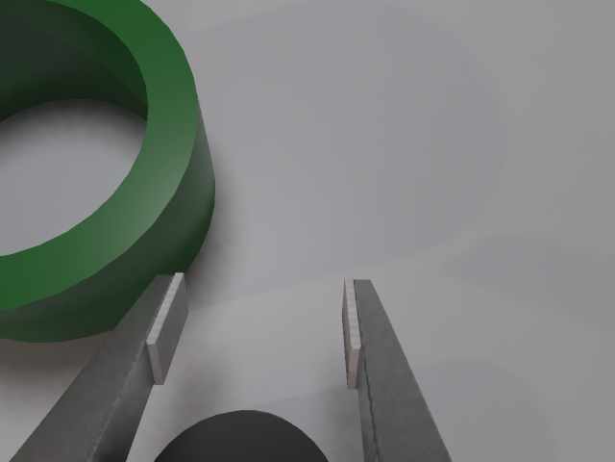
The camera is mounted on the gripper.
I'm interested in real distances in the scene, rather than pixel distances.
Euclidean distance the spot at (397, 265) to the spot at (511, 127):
0.08 metres
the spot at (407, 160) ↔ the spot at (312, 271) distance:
0.06 metres
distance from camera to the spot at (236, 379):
0.15 metres
